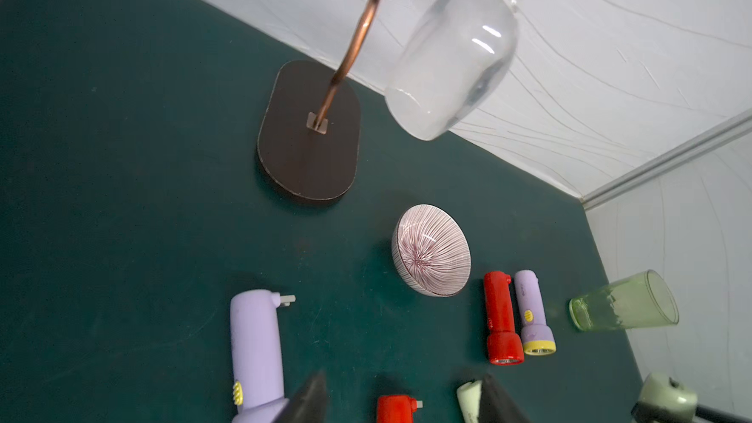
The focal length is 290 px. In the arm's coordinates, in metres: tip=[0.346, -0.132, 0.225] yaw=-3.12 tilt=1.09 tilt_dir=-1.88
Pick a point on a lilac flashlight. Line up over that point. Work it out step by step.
Lilac flashlight: at (259, 398)
Spot straight below the gripper: (284, 402)
Gap right in the picture: about -0.020 m
Gap up in the picture: about 0.002 m
Picture right, in the arm's axes = (cos(yaw), sin(yaw)) = (cos(-3.12), sin(-3.12)) = (-1.000, -0.022)
Picture up, in the arm's axes = (-sin(yaw), cos(yaw)) = (0.022, -1.000)
Move = gap right * picture right + gap up * picture up = -0.020 * (-1.000, -0.022) + 0.002 * (0.022, -1.000) = (0.020, -0.002) m
Goal = tip + move = (0.346, -0.132) + (0.020, -0.002) = (0.366, -0.134) m
Length of the move = sqrt(0.020^2 + (-0.002)^2) = 0.02010 m
Lined up before moving (within 0.02 m)? 0.02010 >= 0.02, so no
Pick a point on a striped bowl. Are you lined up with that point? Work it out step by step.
Striped bowl: at (429, 244)
Spot straight below the gripper: (284, 402)
Gap right in the picture: about 0.158 m
Gap up in the picture: about 0.180 m
Picture right, in the arm's axes = (cos(yaw), sin(yaw)) = (cos(-3.12), sin(-3.12)) = (-1.000, -0.022)
Picture up, in the arm's axes = (-sin(yaw), cos(yaw)) = (0.022, -1.000)
Move = gap right * picture right + gap up * picture up = 0.158 * (-1.000, -0.022) + 0.180 * (0.022, -1.000) = (-0.154, -0.183) m
Goal = tip + move = (0.346, -0.132) + (-0.154, -0.183) = (0.192, -0.315) m
Length of the move = sqrt((-0.154)^2 + (-0.183)^2) = 0.239 m
Lined up (within 0.02 m)? 0.239 >= 0.02, so no
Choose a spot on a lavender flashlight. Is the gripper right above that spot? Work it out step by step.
Lavender flashlight: at (537, 334)
Spot straight below the gripper: (284, 402)
Gap right in the picture: about 0.338 m
Gap up in the picture: about 0.083 m
Picture right, in the arm's axes = (cos(yaw), sin(yaw)) = (cos(-3.12), sin(-3.12)) = (-1.000, -0.022)
Picture up, in the arm's axes = (-sin(yaw), cos(yaw)) = (0.022, -1.000)
Move = gap right * picture right + gap up * picture up = 0.338 * (-1.000, -0.022) + 0.083 * (0.022, -1.000) = (-0.336, -0.090) m
Goal = tip + move = (0.346, -0.132) + (-0.336, -0.090) = (0.010, -0.222) m
Length of the move = sqrt((-0.336)^2 + (-0.090)^2) = 0.348 m
Lined up (within 0.02 m)? 0.348 >= 0.02, so no
